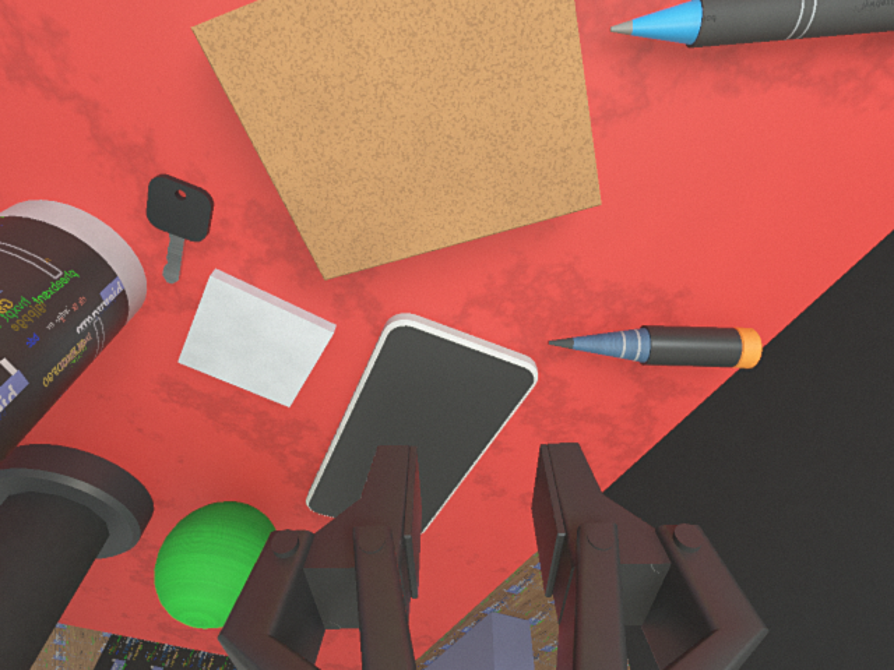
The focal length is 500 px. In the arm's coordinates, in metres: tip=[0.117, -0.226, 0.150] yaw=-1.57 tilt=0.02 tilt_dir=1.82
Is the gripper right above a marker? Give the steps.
Marker: pixel (675, 345)
Spot straight below the gripper: (469, 249)
Error right in the picture ≈ 0.086 m
Error up in the picture ≈ -0.037 m
Picture right, in the arm's axes = (cos(yaw), sin(yaw)) = (cos(-1.57), sin(-1.57)) = (0.001, -1.000)
Picture up, in the arm's axes = (-sin(yaw), cos(yaw)) = (1.000, 0.001)
Move = error right × picture right + error up × picture up = 0.086 × (0.001, -1.000) + (-0.037) × (1.000, 0.001) = (-0.037, -0.086) m
New position = tip + move = (0.117, -0.226) + (-0.037, -0.086) = (0.080, -0.312) m
Length of the move = √((-0.037)² + (-0.086)²) = 0.094 m
Lined up (within 0.02 m)? 0.094 ≥ 0.02, so no
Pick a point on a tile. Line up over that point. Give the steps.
Tile: pixel (254, 339)
Spot straight below the gripper: (469, 249)
Error right in the picture ≈ -0.096 m
Error up in the picture ≈ -0.042 m
Picture right, in the arm's axes = (cos(yaw), sin(yaw)) = (cos(-1.57), sin(-1.57)) = (0.001, -1.000)
Picture up, in the arm's axes = (-sin(yaw), cos(yaw)) = (1.000, 0.001)
Move = error right × picture right + error up × picture up = -0.096 × (0.001, -1.000) + (-0.042) × (1.000, 0.001) = (-0.042, 0.096) m
New position = tip + move = (0.117, -0.226) + (-0.042, 0.096) = (0.075, -0.130) m
Length of the move = √((-0.042)² + 0.096²) = 0.105 m
Lined up before moving (within 0.02 m)? 0.105 ≥ 0.02, so no
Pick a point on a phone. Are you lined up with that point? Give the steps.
Phone: pixel (425, 408)
Spot straight below the gripper: (469, 249)
Error right in the picture ≈ -0.021 m
Error up in the picture ≈ -0.082 m
Picture right, in the arm's axes = (cos(yaw), sin(yaw)) = (cos(-1.57), sin(-1.57)) = (0.001, -1.000)
Picture up, in the arm's axes = (-sin(yaw), cos(yaw)) = (1.000, 0.001)
Move = error right × picture right + error up × picture up = -0.021 × (0.001, -1.000) + (-0.082) × (1.000, 0.001) = (-0.082, 0.021) m
New position = tip + move = (0.117, -0.226) + (-0.082, 0.021) = (0.035, -0.205) m
Length of the move = √((-0.082)² + 0.021²) = 0.085 m
Lined up (within 0.02 m)? 0.085 ≥ 0.02, so no
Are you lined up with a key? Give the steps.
Key: pixel (178, 217)
Spot straight below the gripper: (469, 249)
Error right in the picture ≈ -0.113 m
Error up in the picture ≈ 0.016 m
Picture right, in the arm's axes = (cos(yaw), sin(yaw)) = (cos(-1.57), sin(-1.57)) = (0.001, -1.000)
Picture up, in the arm's axes = (-sin(yaw), cos(yaw)) = (1.000, 0.001)
Move = error right × picture right + error up × picture up = -0.113 × (0.001, -1.000) + 0.016 × (1.000, 0.001) = (0.016, 0.113) m
New position = tip + move = (0.117, -0.226) + (0.016, 0.113) = (0.133, -0.113) m
Length of the move = √(0.016² + 0.113²) = 0.114 m
Lined up (within 0.02 m)? 0.114 ≥ 0.02, so no
